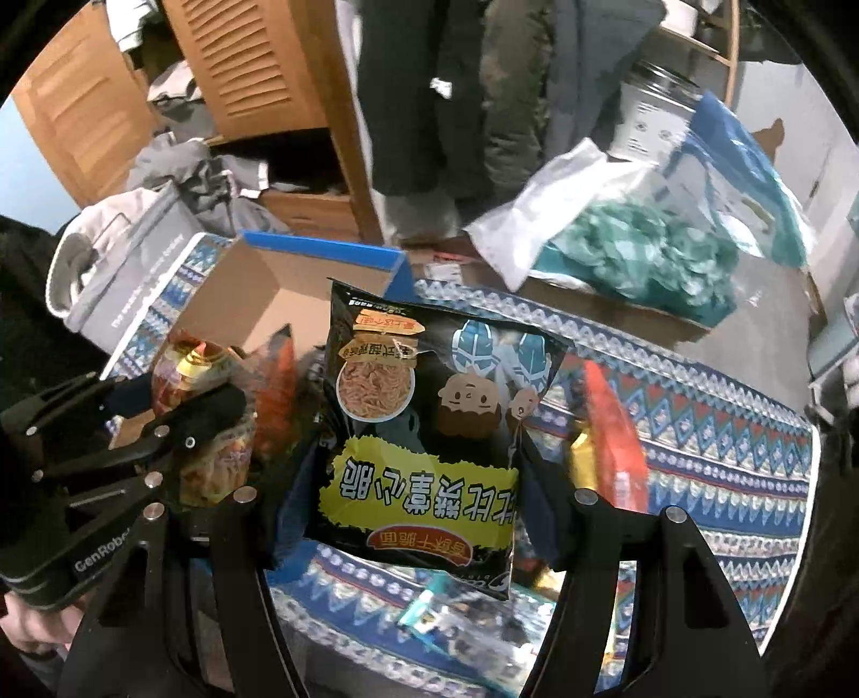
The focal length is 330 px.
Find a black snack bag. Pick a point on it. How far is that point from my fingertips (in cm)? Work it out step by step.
Where the fingertips would meet: pixel (418, 439), depth: about 12.9 cm
Black snack bag: pixel (430, 393), depth: about 9.7 cm
Forward = object depth - fingertip depth = 9.7 - 12.9 = -3.2 cm
Right of the fingertips: about 0.3 cm
Down from the fingertips: about -2.3 cm
Straight-line distance = sqrt(forward^2 + right^2 + down^2) = sqrt((-3.2)^2 + 0.3^2 + (-2.3)^2) = 4.0 cm
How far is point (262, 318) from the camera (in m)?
0.42
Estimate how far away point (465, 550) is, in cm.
8.7
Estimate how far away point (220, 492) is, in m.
0.12
